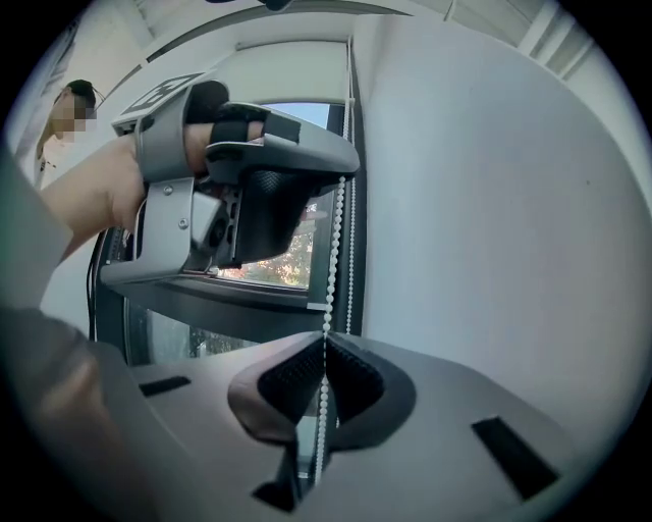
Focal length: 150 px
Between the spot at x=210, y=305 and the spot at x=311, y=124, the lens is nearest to the spot at x=311, y=124.
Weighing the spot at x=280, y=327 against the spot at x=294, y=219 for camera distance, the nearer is the spot at x=294, y=219.
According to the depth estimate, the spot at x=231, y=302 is 0.243m from the camera.
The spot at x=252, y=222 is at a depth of 0.117m.
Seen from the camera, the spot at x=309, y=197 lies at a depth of 0.124m.
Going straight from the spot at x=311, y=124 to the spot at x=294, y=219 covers 0.079m.
